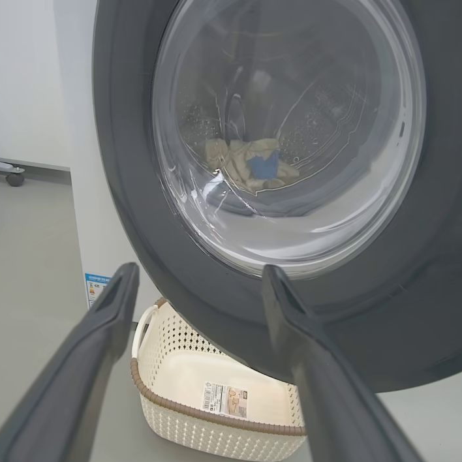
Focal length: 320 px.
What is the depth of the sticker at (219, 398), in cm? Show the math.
Physical size ≈ 7.8 cm
Endpoints: (203, 395), (247, 404)
Apparent size = √((247 - 203)² + (404 - 395)²) = 45 px
Distance from the camera = focal length × physical size / apparent size = 320 × 7.8 / 45 = 55.5 cm
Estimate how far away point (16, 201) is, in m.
1.127
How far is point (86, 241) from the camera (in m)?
0.571
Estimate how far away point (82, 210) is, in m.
0.536
